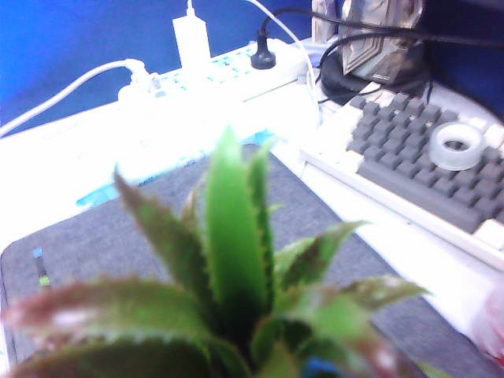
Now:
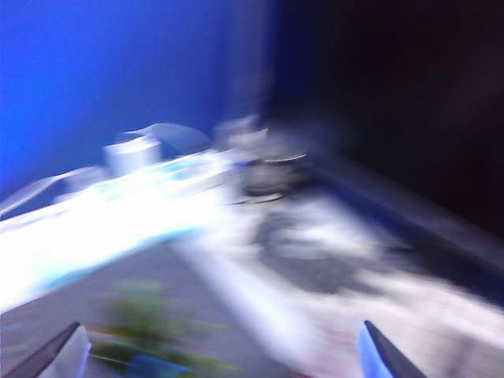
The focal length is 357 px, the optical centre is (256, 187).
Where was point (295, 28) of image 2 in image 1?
out of view
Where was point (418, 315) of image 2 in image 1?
out of view
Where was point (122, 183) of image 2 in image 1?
[175, 79]
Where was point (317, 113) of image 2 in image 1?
out of view
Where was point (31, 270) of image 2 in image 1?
[68, 185]
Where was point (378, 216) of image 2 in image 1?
out of view
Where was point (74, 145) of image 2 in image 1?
[111, 26]
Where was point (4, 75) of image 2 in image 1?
out of view
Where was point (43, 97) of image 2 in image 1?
out of view
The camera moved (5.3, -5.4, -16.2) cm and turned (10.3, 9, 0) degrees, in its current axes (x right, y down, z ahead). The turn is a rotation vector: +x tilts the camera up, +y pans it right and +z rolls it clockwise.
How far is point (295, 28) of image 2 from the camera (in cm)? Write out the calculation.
In image 1: out of view, so can't triangulate
Depth by eye ≈ 45.5 cm
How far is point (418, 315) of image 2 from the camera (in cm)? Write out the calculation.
In image 1: out of view, so can't triangulate
Depth by eye ≈ 45.1 cm
